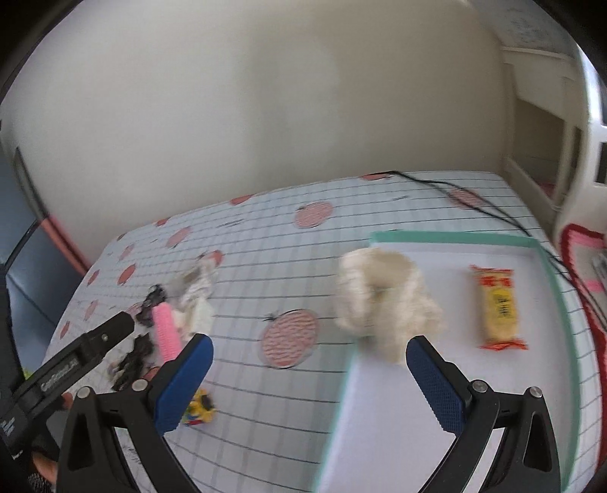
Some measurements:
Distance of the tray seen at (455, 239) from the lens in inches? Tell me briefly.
Its depth is about 9 in.
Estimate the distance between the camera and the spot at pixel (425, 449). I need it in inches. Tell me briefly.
About 5 in from the camera.
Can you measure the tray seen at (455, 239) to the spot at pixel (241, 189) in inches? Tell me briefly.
Best guess: 21 in.
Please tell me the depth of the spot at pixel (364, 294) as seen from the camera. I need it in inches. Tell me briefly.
7 in from the camera.
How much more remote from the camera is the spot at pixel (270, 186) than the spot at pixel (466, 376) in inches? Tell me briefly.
My estimate is 16 in.
